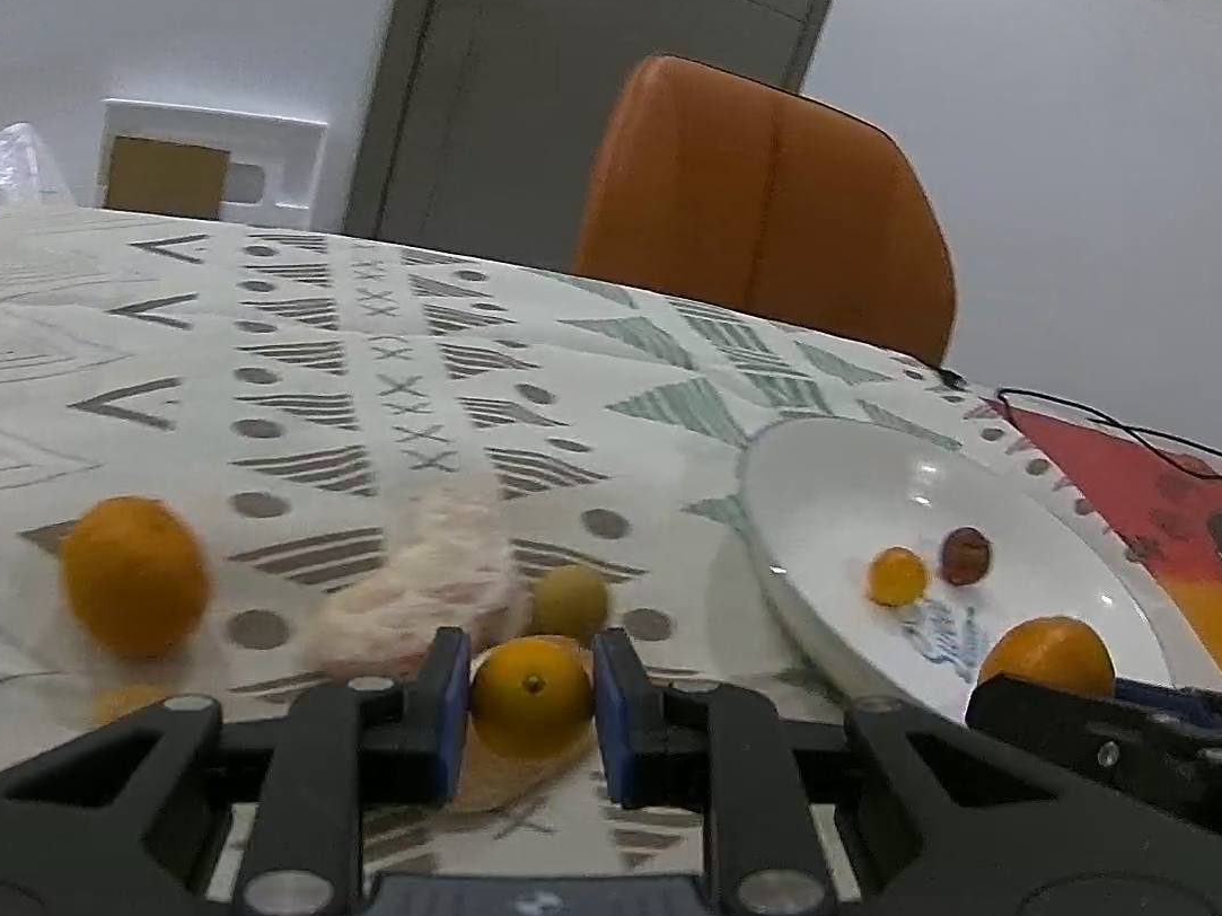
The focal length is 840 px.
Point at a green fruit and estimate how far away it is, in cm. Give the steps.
Pixel: (570, 601)
Endpoints: (532, 592), (610, 610)
Apparent size = √((610 - 532)² + (610 - 592)²) = 80 px
Real size ≈ 2.5 cm
Distance from the camera = focal length × real size / apparent size = 840 × 2.5 / 80 = 26.2 cm
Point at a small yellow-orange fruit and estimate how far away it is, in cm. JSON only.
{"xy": [530, 697], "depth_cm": 13.0}
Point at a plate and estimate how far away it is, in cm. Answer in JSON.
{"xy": [816, 509], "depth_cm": 33.8}
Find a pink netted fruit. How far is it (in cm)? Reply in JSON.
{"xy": [421, 588], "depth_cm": 23.7}
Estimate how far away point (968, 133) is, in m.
1.210
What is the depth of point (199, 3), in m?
1.355
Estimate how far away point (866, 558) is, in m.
0.334
